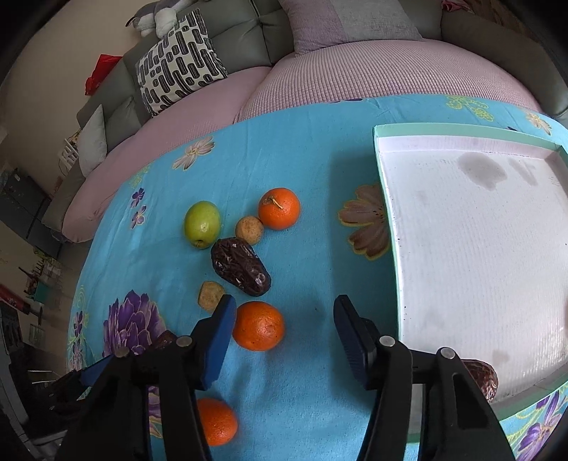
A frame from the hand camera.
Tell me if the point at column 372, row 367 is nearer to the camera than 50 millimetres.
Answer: No.
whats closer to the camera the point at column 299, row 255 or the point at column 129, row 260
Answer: The point at column 299, row 255.
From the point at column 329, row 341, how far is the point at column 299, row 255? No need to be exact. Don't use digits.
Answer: Sixty-nine millimetres.
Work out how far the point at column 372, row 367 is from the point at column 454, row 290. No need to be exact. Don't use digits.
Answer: Ninety-one millimetres.
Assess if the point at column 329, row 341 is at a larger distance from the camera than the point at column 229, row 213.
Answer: No.
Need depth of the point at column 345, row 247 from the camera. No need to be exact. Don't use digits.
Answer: One hundred fifty-six millimetres.
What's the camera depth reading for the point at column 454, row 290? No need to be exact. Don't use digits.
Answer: One hundred eight millimetres.
